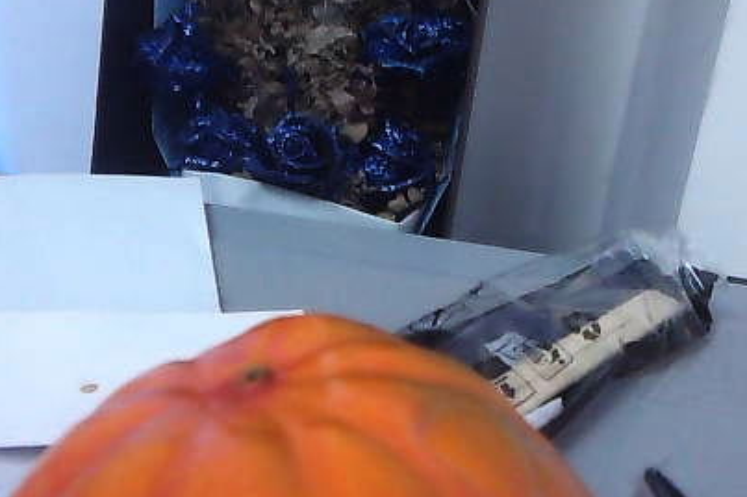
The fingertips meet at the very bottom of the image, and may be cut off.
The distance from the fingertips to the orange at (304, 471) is 0.02 meters.
